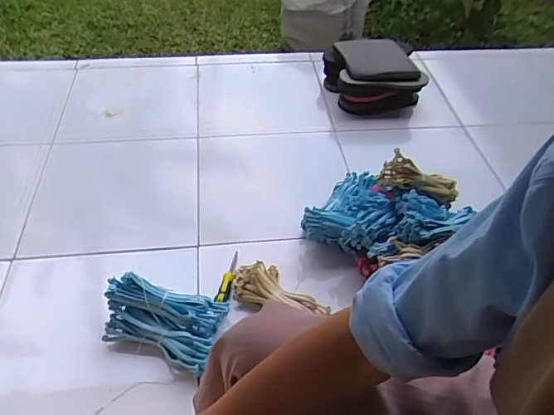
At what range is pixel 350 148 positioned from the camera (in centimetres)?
135.1

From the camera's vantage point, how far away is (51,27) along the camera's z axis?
2.052 metres

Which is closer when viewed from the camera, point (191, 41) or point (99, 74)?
point (99, 74)

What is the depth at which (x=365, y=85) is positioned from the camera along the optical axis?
1269 mm

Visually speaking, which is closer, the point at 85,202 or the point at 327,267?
the point at 327,267

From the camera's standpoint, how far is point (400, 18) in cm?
201.8

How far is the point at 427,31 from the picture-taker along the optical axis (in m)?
1.986

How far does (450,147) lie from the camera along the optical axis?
138.8 centimetres

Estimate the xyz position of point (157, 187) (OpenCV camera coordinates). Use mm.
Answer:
(-472, -81, 1869)

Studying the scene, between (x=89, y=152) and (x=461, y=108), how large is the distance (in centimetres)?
120.7

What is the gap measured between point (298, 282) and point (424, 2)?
155.2 centimetres

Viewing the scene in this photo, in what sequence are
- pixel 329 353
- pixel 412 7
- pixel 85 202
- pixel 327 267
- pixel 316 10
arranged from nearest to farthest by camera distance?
pixel 329 353 < pixel 327 267 < pixel 316 10 < pixel 85 202 < pixel 412 7

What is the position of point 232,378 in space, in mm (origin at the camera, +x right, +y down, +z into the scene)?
(-43, 168, 461)

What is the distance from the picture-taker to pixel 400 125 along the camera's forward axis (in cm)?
134.8

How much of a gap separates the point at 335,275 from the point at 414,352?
74.1cm

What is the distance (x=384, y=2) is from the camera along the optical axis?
2.032 m

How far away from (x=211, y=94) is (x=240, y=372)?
122.6 centimetres

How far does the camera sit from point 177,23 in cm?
214.8

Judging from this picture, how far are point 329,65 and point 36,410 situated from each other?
6.517ft

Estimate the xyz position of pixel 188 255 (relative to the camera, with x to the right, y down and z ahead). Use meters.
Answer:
(-0.391, 0.211, 2.085)

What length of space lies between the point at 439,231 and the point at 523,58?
3.318 ft

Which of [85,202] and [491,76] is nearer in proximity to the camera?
[491,76]

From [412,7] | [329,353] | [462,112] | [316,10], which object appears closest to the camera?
[329,353]
